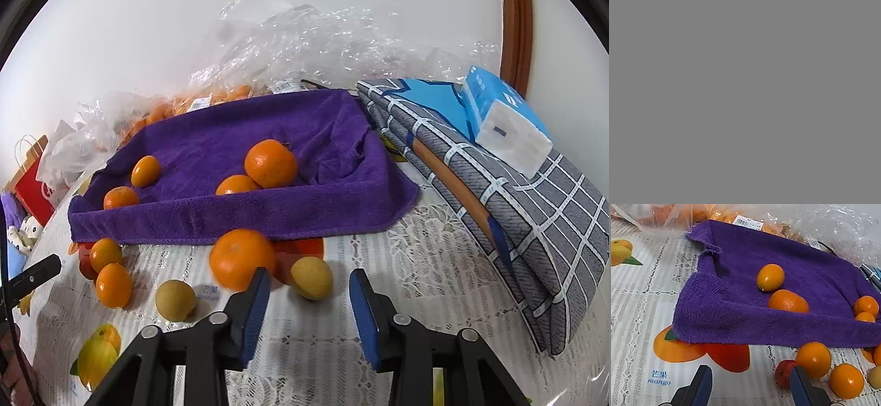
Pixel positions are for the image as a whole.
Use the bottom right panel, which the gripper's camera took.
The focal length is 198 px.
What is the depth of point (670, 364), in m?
0.139
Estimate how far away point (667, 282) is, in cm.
20.0
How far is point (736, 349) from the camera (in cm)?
17.1
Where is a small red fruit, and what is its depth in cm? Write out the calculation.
Pixel: (784, 372)
Edge pixels: (779, 387), (788, 359)
Span in the image = sqrt((788 - 779)**2 + (387 - 359)**2) = 29 px
True span ~ 2.4 cm
Distance = focal length * true span / span in the image = 198 * 2.4 / 29 = 16.4 cm
